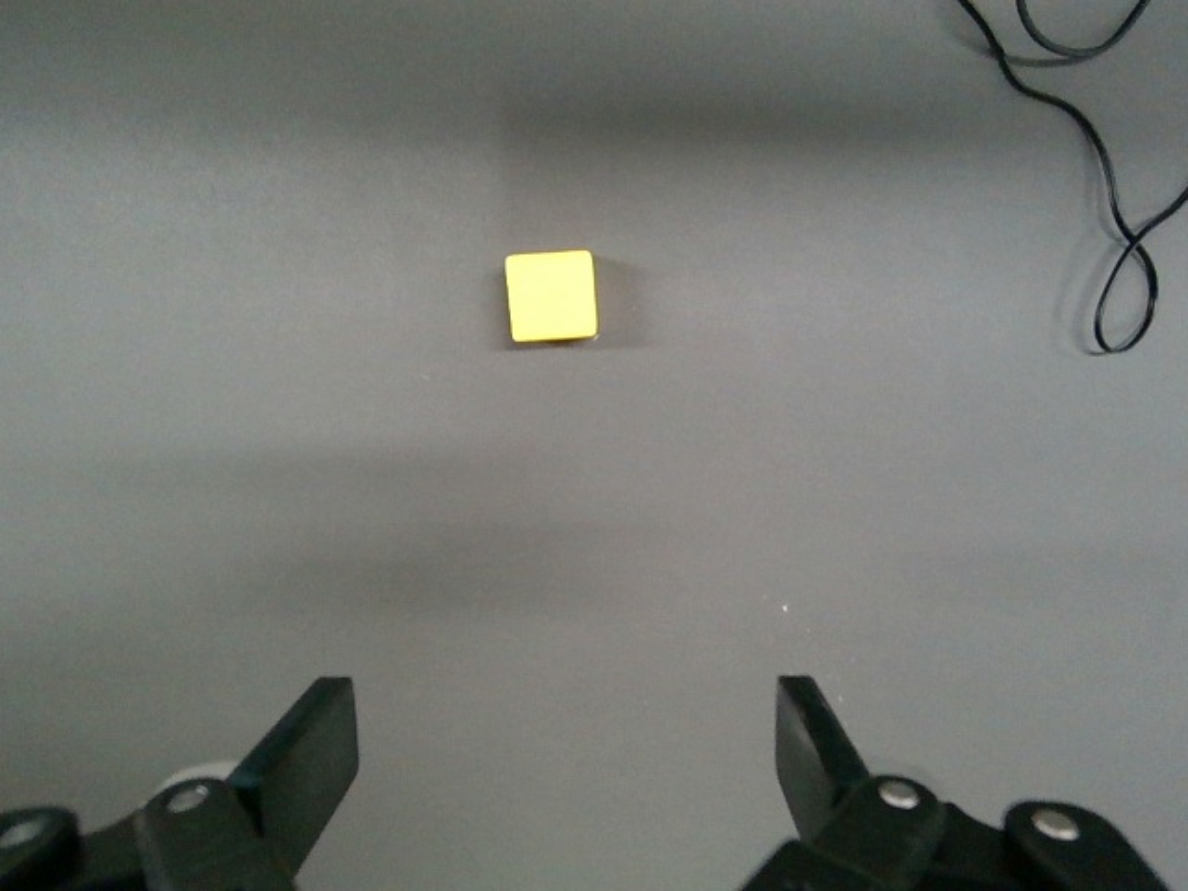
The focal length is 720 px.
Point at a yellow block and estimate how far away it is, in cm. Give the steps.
Pixel: (550, 286)
Endpoints: (509, 299), (595, 293)
Apparent size = √((595 - 509)² + (299 - 293)²) = 86 px
Actual size ≈ 5.0 cm
Depth = focal length · actual size / apparent size = 720 · 5.0 / 86 = 41.9 cm
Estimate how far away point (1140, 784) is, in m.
0.547
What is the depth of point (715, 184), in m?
0.454
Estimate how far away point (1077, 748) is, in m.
0.540
